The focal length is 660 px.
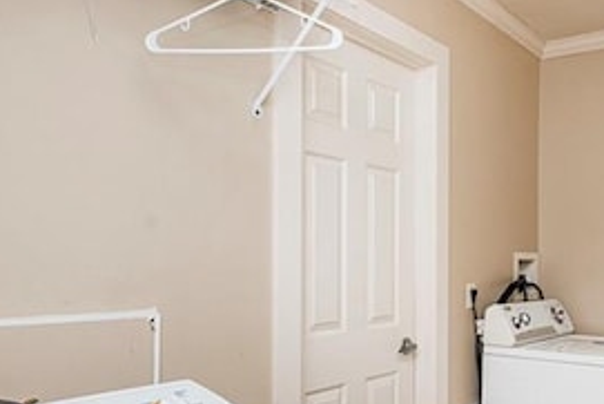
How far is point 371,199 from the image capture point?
233cm

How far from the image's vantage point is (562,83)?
3197 mm

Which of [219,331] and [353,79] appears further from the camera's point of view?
[353,79]

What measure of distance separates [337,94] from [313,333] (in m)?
0.78

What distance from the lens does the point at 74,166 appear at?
5.10ft

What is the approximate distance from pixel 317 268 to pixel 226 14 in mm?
765

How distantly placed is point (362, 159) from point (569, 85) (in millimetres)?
1479

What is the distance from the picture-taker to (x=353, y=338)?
2.19 meters

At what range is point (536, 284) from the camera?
3050 millimetres

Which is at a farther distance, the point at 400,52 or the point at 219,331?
the point at 400,52

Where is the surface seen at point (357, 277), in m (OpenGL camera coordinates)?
(0.19, -0.26, -2.24)

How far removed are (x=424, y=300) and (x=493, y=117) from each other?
954 mm

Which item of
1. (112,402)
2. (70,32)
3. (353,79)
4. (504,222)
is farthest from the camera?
(504,222)

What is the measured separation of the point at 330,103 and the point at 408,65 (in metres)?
0.47

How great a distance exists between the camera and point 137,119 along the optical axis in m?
1.67

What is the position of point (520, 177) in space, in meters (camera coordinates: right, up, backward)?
(1.05, 0.13, -3.05)

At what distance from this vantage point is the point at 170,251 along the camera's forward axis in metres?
1.70

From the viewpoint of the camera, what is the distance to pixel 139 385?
159cm

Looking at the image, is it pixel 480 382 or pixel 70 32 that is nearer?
pixel 70 32

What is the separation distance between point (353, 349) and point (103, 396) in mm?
1022

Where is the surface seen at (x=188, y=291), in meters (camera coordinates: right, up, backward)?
(-0.27, -0.23, -1.72)

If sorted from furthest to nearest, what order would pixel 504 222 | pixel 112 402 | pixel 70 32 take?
pixel 504 222 → pixel 70 32 → pixel 112 402

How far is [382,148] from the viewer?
2.40 m
